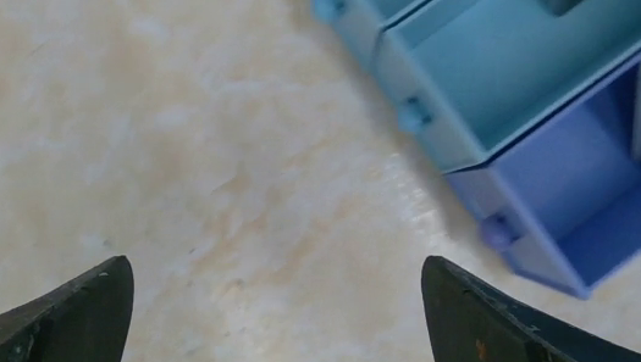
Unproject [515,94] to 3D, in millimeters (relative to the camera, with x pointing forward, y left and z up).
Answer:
(320, -115, 51)

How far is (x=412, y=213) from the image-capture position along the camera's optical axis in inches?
12.51

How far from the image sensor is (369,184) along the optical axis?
31.8cm

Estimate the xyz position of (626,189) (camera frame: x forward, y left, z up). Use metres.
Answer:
(0.317, -0.179, -0.005)

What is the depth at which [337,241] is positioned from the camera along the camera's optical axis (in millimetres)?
316

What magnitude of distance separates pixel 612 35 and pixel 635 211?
0.353 ft

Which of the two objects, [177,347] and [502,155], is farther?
[177,347]

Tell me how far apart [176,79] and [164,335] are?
156mm

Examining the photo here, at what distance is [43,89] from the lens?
1.042ft

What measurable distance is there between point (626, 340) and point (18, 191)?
0.376m

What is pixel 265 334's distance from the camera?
1.025 feet

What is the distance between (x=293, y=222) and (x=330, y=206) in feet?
0.078

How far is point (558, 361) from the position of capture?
7.9 cm

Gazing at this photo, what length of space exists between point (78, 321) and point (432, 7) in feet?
0.729

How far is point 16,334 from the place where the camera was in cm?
8.5

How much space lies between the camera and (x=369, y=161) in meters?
0.319

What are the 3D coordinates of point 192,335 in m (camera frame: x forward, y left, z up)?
(0.311, 0.077, -0.093)

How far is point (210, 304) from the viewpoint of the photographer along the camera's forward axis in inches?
12.31

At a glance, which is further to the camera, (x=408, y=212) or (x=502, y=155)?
(x=408, y=212)

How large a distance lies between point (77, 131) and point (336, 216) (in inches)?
6.57
